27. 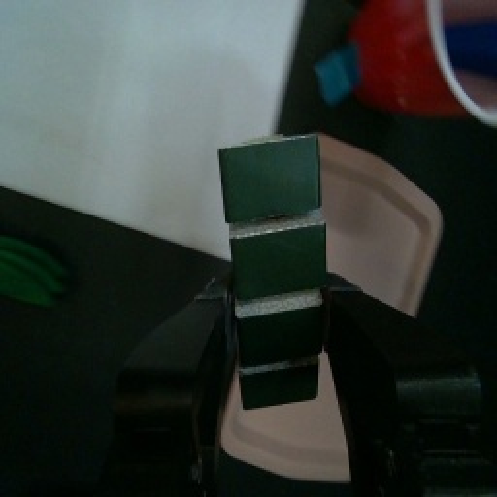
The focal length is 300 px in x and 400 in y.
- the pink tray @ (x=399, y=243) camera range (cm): 29.3
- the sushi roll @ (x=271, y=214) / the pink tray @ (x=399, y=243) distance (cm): 22.6
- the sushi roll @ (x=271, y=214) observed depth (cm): 11.3
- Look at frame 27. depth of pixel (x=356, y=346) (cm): 9.3
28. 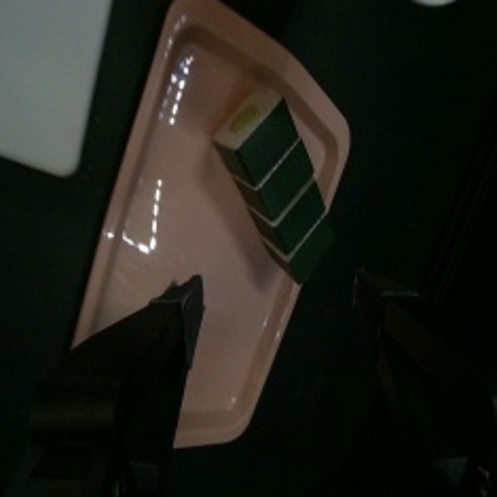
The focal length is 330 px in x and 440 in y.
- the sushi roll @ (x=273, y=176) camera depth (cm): 20.8
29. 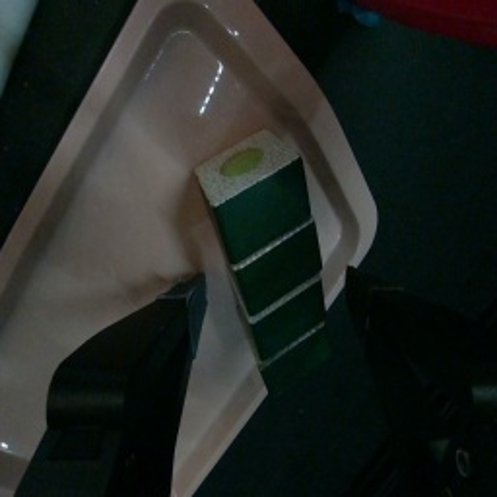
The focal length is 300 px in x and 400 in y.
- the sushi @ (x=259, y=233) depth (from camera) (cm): 12.3
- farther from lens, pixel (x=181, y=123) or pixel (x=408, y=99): pixel (x=408, y=99)
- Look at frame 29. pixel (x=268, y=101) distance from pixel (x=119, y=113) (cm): 6.4
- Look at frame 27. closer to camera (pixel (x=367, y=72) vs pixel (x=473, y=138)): pixel (x=367, y=72)
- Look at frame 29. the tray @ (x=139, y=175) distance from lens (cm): 13.4
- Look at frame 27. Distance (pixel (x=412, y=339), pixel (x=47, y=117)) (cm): 22.8
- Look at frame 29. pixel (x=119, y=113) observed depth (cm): 12.1
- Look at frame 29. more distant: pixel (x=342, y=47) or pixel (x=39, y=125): pixel (x=342, y=47)
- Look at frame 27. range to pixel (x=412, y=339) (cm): 8.1
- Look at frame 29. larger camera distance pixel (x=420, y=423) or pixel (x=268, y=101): pixel (x=268, y=101)
